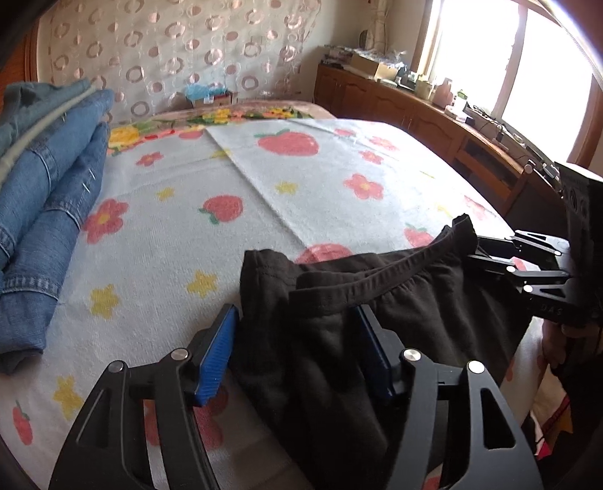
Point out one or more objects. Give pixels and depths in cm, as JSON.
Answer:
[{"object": "wooden cabinet", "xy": [433, 124], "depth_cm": 102.0}]

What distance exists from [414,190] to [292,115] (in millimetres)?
1062

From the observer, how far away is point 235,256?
0.15 metres

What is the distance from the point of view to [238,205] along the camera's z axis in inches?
7.04

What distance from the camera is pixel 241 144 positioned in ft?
0.80

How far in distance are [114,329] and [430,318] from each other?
7.52 inches

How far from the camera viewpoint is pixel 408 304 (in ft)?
0.42

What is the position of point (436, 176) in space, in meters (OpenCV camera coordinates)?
(0.198, -0.111, 0.273)

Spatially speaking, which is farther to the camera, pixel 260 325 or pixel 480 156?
pixel 480 156

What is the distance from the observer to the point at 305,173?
21.8 cm

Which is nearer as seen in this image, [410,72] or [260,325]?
[260,325]

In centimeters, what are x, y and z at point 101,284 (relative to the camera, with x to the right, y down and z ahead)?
(-13.1, 1.9, 11.7)

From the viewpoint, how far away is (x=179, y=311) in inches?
4.68

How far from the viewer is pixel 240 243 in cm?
15.5

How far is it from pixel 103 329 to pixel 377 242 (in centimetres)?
20.2

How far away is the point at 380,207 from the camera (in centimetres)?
20.2

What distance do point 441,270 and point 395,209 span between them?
8.0cm

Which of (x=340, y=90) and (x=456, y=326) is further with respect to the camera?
(x=340, y=90)
